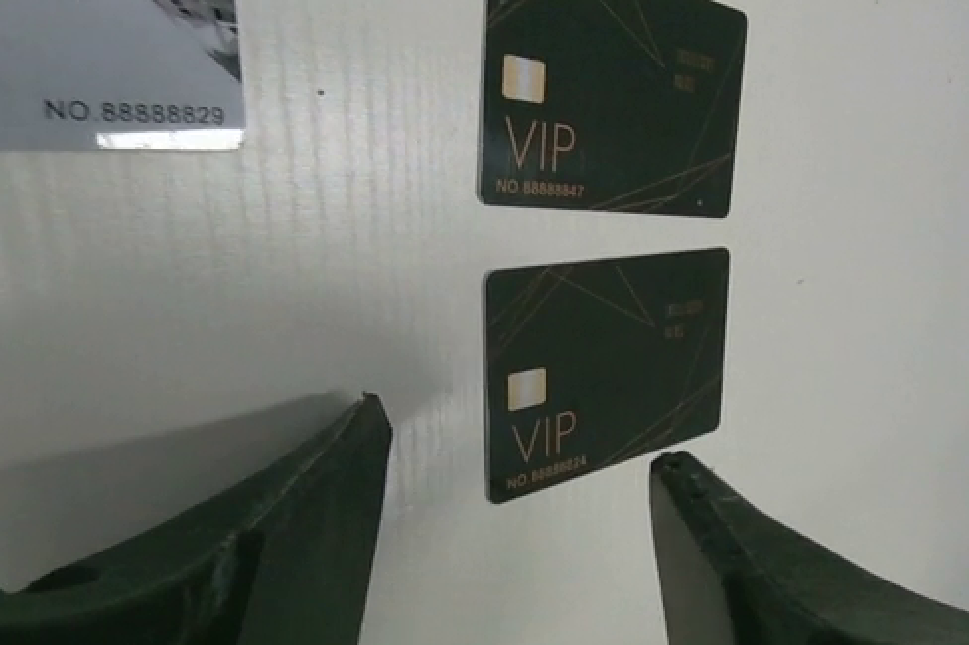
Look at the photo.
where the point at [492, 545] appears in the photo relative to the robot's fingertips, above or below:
below
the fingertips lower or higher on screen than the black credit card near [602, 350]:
lower
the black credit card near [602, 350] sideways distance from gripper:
right 1.8 cm
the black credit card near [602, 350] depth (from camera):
19.1 cm
